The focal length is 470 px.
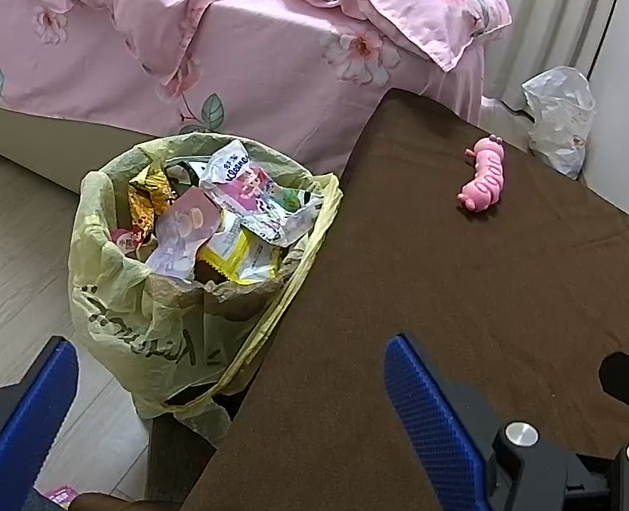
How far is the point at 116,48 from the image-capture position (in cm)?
70.7

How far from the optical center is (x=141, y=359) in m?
0.307

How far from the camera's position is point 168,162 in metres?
0.405

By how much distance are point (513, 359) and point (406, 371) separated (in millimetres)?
264

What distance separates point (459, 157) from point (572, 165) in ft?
5.083

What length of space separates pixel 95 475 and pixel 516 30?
2398 millimetres

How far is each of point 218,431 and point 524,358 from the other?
0.814 ft

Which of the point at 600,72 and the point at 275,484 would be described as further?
the point at 600,72

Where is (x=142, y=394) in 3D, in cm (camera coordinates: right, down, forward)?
(-12.7, 10.8, 32.5)

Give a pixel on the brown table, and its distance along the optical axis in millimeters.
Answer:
[497, 287], 381 millimeters

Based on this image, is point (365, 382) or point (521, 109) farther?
point (521, 109)

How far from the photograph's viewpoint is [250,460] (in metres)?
0.223

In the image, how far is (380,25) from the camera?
1.857ft

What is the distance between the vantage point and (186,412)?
34.6cm

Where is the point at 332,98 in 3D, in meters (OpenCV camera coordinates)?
(0.031, -0.226, 0.651)

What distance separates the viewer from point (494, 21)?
2.119 feet

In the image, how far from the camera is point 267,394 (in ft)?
0.832

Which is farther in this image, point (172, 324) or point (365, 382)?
point (172, 324)

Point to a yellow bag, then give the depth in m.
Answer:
(157, 316), 0.302 m
